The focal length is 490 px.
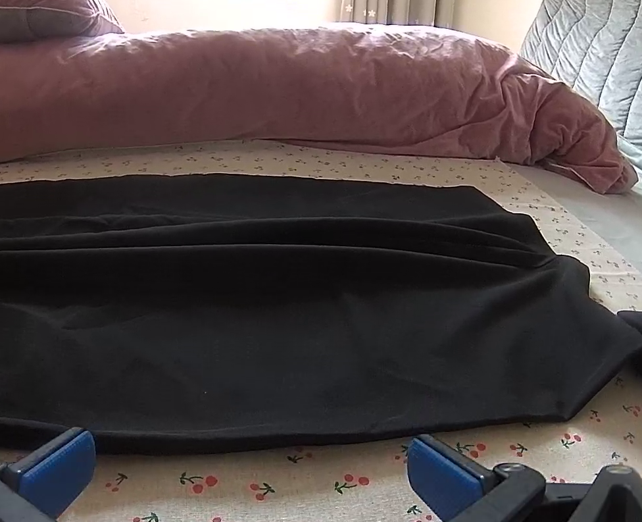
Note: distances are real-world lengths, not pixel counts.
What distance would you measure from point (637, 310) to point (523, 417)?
26.9 centimetres

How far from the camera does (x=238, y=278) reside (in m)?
0.37

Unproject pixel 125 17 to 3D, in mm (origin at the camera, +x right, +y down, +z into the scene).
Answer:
(-936, -1281, 2153)

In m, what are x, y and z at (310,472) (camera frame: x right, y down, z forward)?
(-0.004, 0.107, 0.233)

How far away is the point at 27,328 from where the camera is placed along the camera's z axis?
28.9cm

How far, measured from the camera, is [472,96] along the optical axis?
80.7cm

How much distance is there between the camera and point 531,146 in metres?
0.86

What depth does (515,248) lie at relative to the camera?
506mm

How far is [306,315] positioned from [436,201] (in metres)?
0.32

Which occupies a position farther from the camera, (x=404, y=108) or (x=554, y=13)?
(x=554, y=13)

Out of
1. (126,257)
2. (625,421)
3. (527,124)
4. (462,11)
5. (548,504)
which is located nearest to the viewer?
(548,504)

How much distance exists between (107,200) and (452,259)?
0.36 m

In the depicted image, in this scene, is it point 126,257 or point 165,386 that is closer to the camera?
point 165,386

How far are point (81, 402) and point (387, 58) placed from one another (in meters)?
0.71

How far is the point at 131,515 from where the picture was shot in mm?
193

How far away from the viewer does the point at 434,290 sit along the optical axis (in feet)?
1.33

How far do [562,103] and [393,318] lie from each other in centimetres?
71.5

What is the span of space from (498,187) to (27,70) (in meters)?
0.71

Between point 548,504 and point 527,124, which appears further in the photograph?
point 527,124

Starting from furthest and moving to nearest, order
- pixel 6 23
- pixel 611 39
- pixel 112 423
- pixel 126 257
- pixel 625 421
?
pixel 611 39 > pixel 6 23 > pixel 126 257 > pixel 625 421 > pixel 112 423

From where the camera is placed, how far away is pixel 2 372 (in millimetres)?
253

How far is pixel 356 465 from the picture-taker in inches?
9.51

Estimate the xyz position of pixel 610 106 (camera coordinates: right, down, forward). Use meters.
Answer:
(0.837, -0.462, 1.185)
